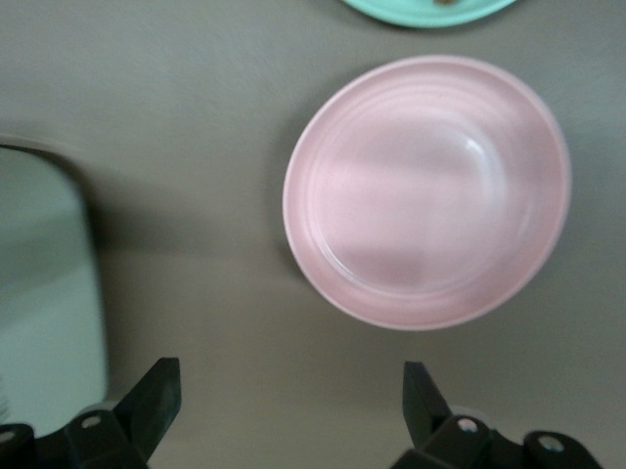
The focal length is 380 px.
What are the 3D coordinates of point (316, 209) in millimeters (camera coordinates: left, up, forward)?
(0, 22, 292)

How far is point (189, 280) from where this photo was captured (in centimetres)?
31.9

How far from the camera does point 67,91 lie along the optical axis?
0.269m

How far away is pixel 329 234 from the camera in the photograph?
0.983 ft

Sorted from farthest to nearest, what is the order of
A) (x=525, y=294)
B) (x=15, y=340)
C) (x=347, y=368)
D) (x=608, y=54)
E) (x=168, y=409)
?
(x=347, y=368) > (x=525, y=294) > (x=608, y=54) > (x=15, y=340) > (x=168, y=409)

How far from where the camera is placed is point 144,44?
0.258 meters

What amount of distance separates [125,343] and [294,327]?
156 millimetres

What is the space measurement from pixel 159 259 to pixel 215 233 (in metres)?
0.054

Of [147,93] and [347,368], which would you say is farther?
[347,368]

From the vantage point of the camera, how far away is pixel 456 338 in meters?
0.330

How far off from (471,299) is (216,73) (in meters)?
0.259

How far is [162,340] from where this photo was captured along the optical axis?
1.119 ft

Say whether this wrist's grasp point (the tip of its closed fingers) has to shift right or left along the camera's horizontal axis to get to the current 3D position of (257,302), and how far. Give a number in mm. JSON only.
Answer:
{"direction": "left", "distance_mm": 40}

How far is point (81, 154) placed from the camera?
0.285 m

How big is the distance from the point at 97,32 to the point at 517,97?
292mm

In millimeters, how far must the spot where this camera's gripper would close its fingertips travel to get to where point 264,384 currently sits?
207

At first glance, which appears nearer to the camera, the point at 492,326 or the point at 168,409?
the point at 168,409

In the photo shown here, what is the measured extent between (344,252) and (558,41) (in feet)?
0.673

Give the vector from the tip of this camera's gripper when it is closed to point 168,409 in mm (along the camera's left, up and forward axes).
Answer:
(44, -1, -25)

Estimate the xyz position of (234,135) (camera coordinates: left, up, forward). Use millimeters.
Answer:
(60, 76, 277)

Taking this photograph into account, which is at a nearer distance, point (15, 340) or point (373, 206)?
point (15, 340)

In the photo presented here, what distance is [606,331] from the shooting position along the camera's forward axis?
0.322 m

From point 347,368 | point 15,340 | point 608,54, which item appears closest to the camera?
point 15,340

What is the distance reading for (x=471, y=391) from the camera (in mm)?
348

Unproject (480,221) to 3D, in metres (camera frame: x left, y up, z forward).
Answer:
(-0.127, 0.013, 0.292)

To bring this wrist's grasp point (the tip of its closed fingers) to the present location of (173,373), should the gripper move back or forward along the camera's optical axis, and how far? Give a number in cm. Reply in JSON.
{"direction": "back", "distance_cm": 1.9}

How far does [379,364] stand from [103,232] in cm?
26.2
